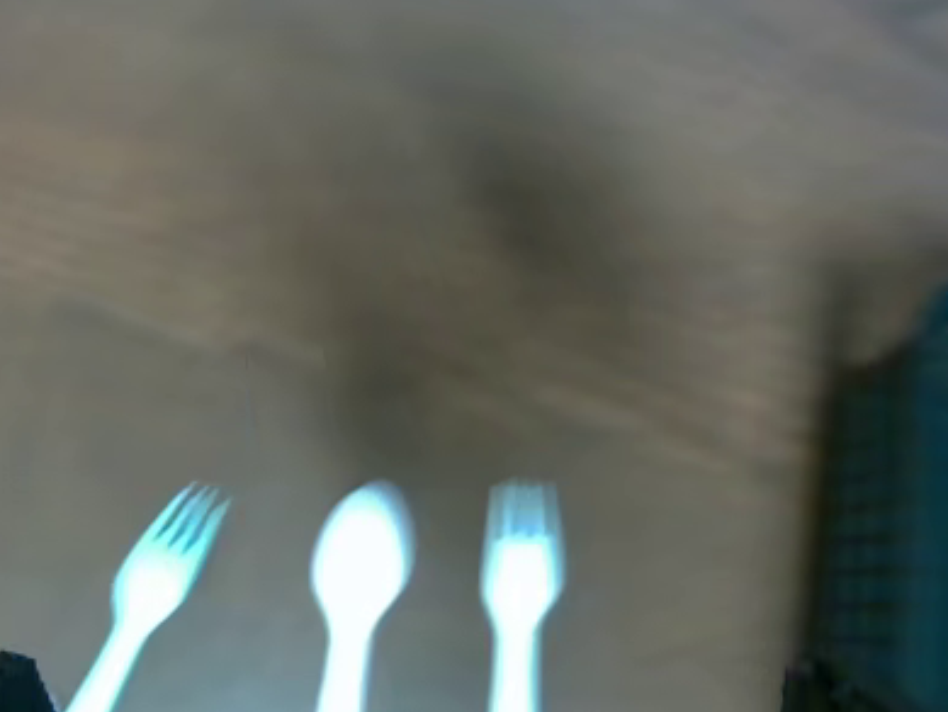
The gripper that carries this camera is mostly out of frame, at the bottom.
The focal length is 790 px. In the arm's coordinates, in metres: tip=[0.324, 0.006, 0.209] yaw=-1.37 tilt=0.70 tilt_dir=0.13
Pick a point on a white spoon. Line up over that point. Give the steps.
White spoon: at (360, 572)
Spot straight below the gripper: (366, 641)
Offset right in the picture ≈ -0.003 m
Offset up in the picture ≈ 0.026 m
Picture right, in the arm's axes = (cos(yaw), sin(yaw)) = (cos(-1.37), sin(-1.37)) = (0.199, -0.980)
Picture up, in the arm's axes = (-sin(yaw), cos(yaw)) = (0.980, 0.199)
Move = offset right × picture right + offset up × picture up = -0.003 × (0.199, -0.980) + 0.026 × (0.980, 0.199) = (0.025, 0.008) m
Goal = tip + move = (0.324, 0.006) + (0.025, 0.008) = (0.349, 0.014) m
Length of the move = √(0.025² + 0.008²) = 0.026 m
Lined up already (within 0.02 m)? 0.026 ≥ 0.02, so no
